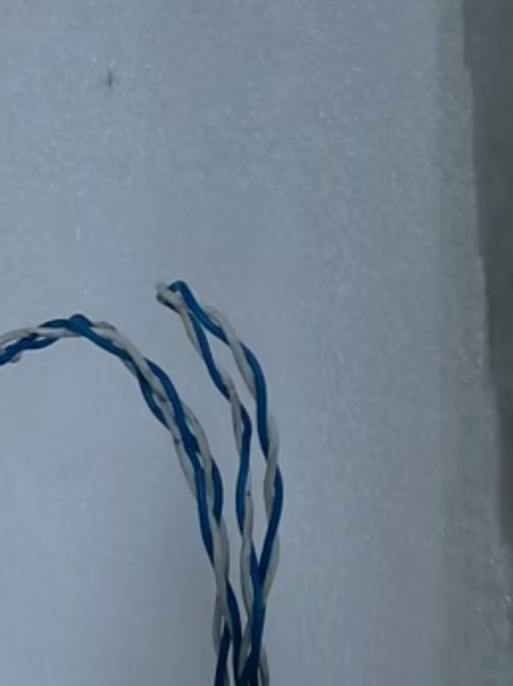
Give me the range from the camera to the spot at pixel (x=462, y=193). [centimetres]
16.3 centimetres.
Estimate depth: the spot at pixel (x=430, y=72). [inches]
6.4 inches.
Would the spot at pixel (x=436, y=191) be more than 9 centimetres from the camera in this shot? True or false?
True.
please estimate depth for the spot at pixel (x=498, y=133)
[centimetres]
16.0 centimetres.
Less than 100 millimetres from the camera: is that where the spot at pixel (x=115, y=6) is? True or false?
False.
